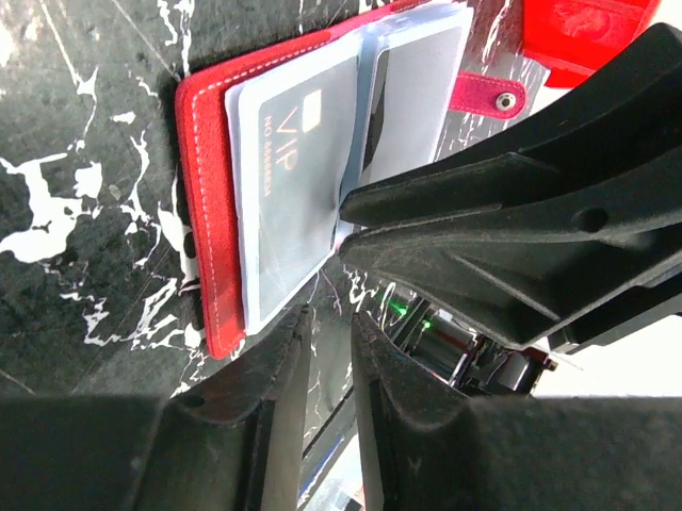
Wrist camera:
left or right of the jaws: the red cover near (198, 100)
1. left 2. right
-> 1. left
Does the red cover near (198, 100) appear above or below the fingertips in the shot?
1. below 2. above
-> 2. above
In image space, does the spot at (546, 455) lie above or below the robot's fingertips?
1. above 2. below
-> 2. below
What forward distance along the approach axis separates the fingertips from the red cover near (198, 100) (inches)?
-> 0.5 inches.
